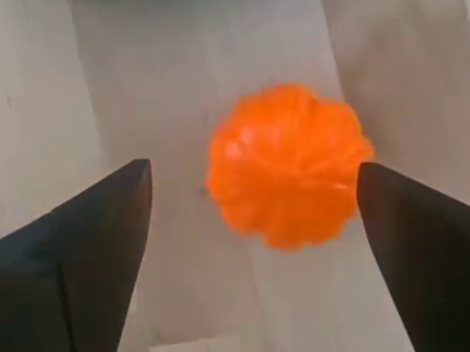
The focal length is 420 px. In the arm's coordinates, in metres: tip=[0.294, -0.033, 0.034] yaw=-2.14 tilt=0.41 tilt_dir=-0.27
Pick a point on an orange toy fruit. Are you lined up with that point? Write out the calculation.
Orange toy fruit: at (287, 163)
Going straight down, the gripper lands at: (258, 185)
Error right in the picture ≈ 0.009 m
Error up in the picture ≈ 0.007 m
Picture right, in the arm's axes = (cos(yaw), sin(yaw)) = (cos(-2.14), sin(-2.14)) = (-0.539, -0.842)
Picture up, in the arm's axes = (-sin(yaw), cos(yaw)) = (0.842, -0.539)
Move = error right × picture right + error up × picture up = 0.009 × (-0.539, -0.842) + 0.007 × (0.842, -0.539) = (0.001, -0.011) m
Target = tip + move = (0.294, -0.033) + (0.001, -0.011) = (0.295, -0.044) m
Length of the move = √(0.001² + (-0.011)²) = 0.011 m
Lined up (within 0.02 m)? 0.011 < 0.02, so yes
